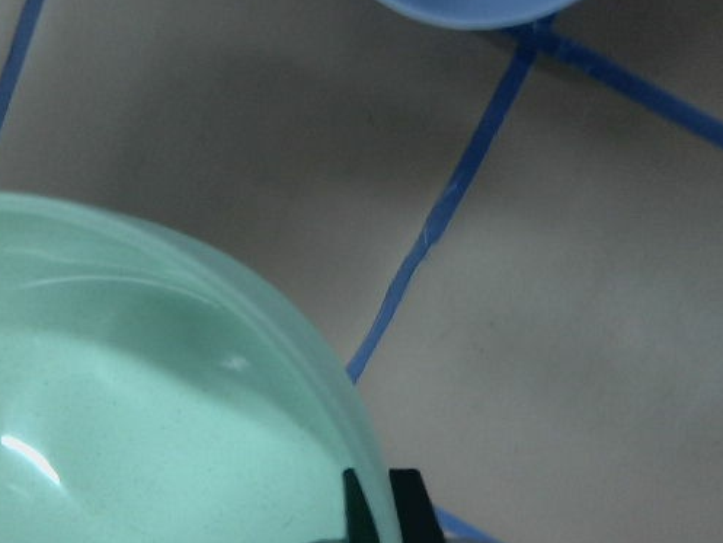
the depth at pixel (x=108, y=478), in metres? roughly 0.188 metres
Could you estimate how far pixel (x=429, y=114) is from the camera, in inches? roughly 13.1 inches
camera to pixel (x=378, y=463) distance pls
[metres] roughly 0.157 metres
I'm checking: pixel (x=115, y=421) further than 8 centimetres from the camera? yes
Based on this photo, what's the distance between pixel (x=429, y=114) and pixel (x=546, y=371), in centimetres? roughly 14.5 centimetres
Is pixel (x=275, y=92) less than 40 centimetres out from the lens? yes
